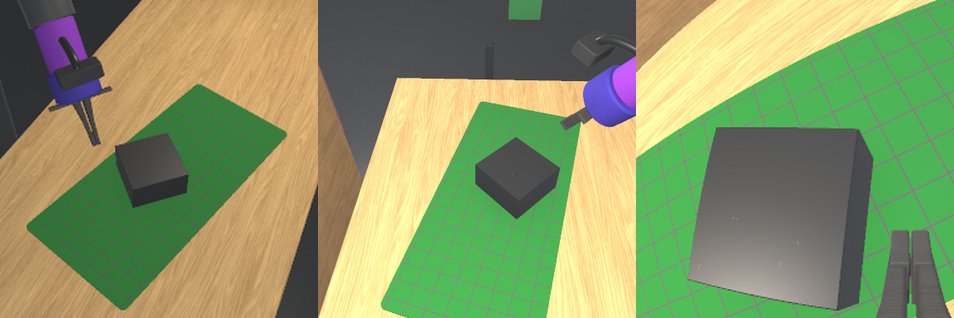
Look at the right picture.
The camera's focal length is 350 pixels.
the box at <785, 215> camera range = 215 millimeters.
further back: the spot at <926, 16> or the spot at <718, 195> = The spot at <926, 16>.
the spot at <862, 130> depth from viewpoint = 278 millimeters.
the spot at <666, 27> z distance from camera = 619 millimeters.
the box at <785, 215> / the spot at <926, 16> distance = 223 millimeters.
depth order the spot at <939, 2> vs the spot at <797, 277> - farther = The spot at <939, 2>.
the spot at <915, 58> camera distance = 282 millimeters.
